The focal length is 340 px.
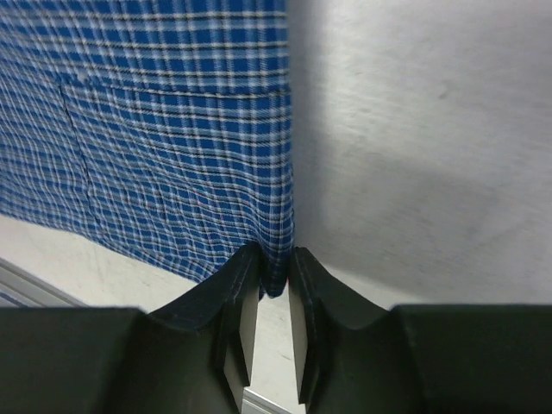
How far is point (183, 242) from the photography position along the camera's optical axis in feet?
0.558

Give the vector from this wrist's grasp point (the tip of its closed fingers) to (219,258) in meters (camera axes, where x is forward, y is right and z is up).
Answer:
(0.016, -0.024, -0.007)

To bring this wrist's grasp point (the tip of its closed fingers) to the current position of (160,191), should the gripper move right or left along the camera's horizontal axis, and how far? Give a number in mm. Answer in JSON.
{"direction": "left", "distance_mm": 50}

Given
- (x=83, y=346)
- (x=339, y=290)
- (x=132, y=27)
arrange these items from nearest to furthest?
(x=83, y=346)
(x=339, y=290)
(x=132, y=27)

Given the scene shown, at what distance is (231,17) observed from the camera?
104 mm

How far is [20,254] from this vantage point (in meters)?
0.271

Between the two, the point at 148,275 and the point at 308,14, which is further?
the point at 148,275

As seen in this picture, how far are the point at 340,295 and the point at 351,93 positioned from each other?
6.7 centimetres

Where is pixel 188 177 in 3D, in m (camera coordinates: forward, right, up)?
(0.143, -0.036, 0.012)

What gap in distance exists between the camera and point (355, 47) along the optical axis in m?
0.106

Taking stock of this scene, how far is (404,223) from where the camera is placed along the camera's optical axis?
129 mm

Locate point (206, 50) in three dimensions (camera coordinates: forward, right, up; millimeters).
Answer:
(111, -22, 51)

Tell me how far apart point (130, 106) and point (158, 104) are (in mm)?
15

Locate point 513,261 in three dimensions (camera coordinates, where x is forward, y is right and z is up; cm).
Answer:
(12.0, 8.5, -2.0)

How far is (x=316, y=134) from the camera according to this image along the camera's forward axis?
12.5 centimetres

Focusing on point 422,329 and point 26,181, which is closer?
point 422,329

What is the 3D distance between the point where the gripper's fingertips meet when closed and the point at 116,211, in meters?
0.087

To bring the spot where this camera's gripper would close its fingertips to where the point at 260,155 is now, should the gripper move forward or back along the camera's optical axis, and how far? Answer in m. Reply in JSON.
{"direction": "back", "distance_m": 0.030}

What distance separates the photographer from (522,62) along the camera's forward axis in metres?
0.092

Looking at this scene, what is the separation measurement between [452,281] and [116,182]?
0.157m

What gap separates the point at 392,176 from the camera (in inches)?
4.79

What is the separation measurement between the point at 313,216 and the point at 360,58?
0.210ft

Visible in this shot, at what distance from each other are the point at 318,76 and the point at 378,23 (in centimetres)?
2.4

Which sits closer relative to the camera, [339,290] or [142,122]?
[339,290]

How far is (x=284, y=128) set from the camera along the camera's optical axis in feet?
0.371

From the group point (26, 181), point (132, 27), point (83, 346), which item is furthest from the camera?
point (26, 181)

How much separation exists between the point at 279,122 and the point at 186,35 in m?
0.042
